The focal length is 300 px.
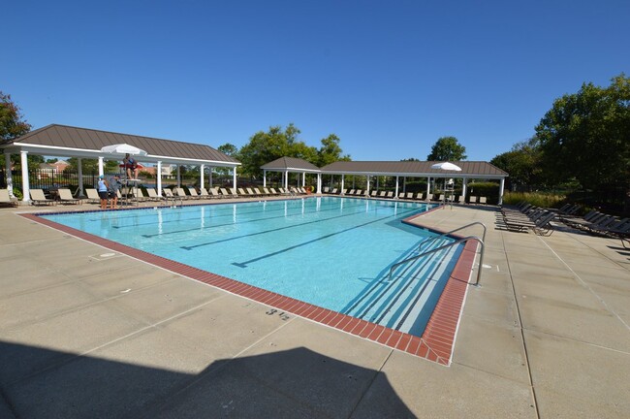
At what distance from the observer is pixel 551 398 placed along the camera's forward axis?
2.29m

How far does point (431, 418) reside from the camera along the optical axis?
6.70 ft

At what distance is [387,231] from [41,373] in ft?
35.3

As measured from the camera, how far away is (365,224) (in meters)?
13.5

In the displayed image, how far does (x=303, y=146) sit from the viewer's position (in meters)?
39.3

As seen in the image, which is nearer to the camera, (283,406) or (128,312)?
(283,406)

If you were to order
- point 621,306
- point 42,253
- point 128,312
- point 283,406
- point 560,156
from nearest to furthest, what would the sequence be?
1. point 283,406
2. point 128,312
3. point 621,306
4. point 42,253
5. point 560,156

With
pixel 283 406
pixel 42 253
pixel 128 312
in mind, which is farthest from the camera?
pixel 42 253

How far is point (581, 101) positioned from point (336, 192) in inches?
804

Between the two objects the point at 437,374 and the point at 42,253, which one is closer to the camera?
the point at 437,374

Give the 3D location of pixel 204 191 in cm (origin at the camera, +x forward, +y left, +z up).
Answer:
(2122, 780, 127)

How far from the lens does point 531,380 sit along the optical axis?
2.50 meters

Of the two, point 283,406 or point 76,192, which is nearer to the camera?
point 283,406

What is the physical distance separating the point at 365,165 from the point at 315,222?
19.4 meters

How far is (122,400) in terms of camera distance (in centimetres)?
214

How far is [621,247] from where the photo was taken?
27.5ft

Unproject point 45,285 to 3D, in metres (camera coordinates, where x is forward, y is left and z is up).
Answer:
(4.25, 3.83, -1.08)

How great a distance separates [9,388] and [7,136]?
933 inches

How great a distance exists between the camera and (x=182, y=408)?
81.7 inches

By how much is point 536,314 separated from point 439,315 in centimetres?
131

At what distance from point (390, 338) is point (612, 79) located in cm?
1965

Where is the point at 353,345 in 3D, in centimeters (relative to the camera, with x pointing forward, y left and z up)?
(296, -38, -135)

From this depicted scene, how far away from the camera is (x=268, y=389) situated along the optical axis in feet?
7.51
